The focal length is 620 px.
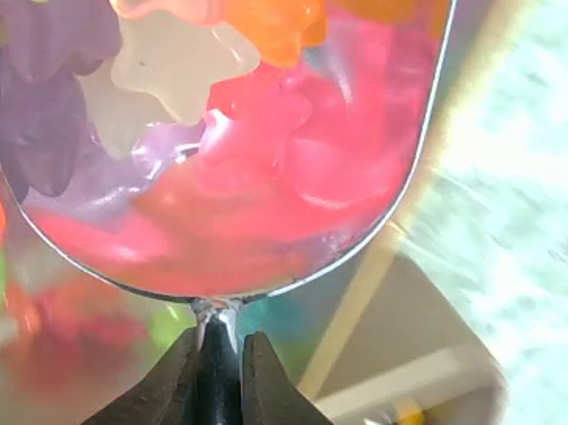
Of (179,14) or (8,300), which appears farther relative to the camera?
(8,300)

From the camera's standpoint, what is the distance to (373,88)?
11.8 centimetres

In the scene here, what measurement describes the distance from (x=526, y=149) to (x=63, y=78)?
174mm

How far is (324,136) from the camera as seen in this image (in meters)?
0.120

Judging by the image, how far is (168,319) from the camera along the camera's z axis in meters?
0.186

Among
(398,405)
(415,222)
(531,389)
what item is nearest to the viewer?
(398,405)

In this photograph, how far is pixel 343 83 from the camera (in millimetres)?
117

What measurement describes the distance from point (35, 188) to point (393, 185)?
2.76 inches

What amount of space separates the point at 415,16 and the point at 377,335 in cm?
11.7

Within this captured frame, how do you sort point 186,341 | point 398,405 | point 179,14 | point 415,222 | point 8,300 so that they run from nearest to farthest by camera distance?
1. point 179,14
2. point 186,341
3. point 8,300
4. point 398,405
5. point 415,222

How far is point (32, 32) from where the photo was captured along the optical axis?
10.8 cm

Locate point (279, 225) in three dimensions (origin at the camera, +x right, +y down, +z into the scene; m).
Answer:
(-0.001, 0.003, 0.123)

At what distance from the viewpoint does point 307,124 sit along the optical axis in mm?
119

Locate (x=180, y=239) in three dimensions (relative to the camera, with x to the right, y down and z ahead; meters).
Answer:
(-0.021, 0.005, 0.121)

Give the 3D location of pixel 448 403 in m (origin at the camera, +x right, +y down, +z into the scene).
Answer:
(0.069, 0.081, 0.256)

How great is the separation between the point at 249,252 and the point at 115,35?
0.155 ft

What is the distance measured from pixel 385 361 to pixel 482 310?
10.7 cm

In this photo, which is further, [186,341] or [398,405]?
[398,405]

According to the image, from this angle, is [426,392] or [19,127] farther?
[426,392]

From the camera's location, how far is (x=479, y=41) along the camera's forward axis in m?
0.194

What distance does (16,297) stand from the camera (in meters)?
0.156

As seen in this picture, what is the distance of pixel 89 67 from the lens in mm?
110
